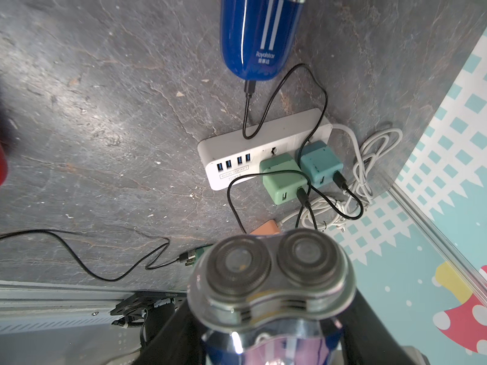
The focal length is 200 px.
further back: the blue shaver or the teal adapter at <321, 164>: teal adapter
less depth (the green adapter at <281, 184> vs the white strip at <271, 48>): white strip
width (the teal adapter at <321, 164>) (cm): 5.0
